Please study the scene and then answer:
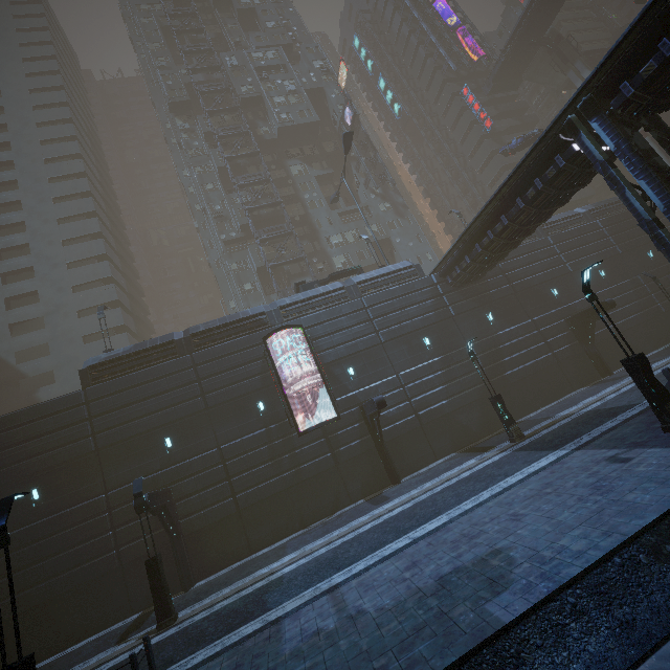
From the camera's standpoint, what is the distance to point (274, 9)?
54000 millimetres

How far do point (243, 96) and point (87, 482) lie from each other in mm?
47511

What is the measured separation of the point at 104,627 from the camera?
52.8 ft

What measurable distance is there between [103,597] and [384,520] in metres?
14.6

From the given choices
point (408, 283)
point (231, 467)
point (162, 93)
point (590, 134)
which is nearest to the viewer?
point (590, 134)

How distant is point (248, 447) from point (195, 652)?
10277 millimetres

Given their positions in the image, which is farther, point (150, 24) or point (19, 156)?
point (150, 24)

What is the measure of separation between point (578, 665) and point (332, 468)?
15.6m

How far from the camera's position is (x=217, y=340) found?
21828 millimetres

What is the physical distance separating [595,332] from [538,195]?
1563cm

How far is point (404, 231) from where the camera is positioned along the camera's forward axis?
4462 centimetres

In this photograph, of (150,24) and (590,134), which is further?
(150,24)

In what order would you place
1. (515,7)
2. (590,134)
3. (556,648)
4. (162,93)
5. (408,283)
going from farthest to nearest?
1. (515,7)
2. (162,93)
3. (408,283)
4. (590,134)
5. (556,648)

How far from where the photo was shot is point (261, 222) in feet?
133

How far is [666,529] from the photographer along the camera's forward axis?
6660 mm

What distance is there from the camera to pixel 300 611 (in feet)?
30.7

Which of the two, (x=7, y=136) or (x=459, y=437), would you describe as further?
(x=7, y=136)

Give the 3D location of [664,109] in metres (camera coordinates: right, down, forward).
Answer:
(12.65, -8.67, 12.87)

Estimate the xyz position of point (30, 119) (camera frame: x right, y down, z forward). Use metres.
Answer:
(-37.82, -26.75, 41.66)

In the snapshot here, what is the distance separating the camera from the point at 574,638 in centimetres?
557

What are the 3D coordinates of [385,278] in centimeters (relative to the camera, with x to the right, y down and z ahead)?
(385, -425, 2542)

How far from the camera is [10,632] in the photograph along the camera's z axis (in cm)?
1555

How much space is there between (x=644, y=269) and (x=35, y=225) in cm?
6121
